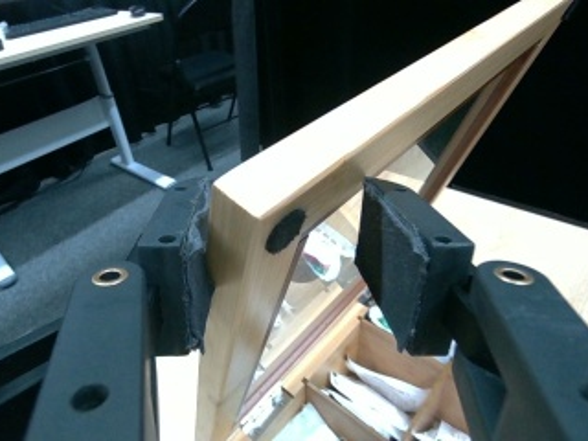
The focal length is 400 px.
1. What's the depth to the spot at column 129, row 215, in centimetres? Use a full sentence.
The camera sees the spot at column 129, row 215 at a depth of 169.9 cm.
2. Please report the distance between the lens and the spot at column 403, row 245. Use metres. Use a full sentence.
The depth of the spot at column 403, row 245 is 0.086 m.
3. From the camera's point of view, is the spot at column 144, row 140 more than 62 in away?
Yep.
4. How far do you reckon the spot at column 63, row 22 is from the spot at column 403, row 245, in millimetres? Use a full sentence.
A string stretched from the spot at column 63, row 22 to the spot at column 403, row 245 would measure 1774 mm.
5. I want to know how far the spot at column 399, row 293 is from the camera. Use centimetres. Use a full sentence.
The depth of the spot at column 399, row 293 is 8.8 cm.
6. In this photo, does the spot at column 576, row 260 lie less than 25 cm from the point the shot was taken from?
Nope.
